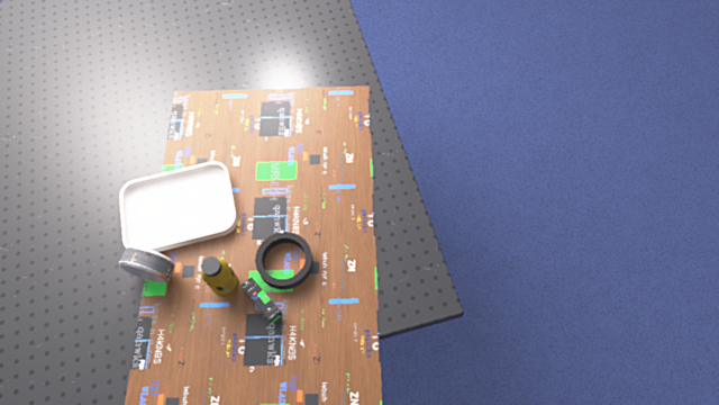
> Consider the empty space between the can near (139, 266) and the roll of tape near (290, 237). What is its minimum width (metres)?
0.136
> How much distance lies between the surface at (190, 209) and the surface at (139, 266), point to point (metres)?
0.164
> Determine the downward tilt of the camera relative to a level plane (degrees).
64
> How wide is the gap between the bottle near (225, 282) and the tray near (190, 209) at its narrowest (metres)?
0.069
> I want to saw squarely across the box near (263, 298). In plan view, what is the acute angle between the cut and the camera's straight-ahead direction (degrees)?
48
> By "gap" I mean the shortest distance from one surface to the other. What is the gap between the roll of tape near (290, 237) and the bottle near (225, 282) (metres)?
0.037
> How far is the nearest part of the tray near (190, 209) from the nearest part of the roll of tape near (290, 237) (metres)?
0.070
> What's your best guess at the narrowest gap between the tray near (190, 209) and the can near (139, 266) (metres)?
0.009
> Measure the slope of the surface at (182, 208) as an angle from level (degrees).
0
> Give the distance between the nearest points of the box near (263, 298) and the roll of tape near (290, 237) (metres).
0.012
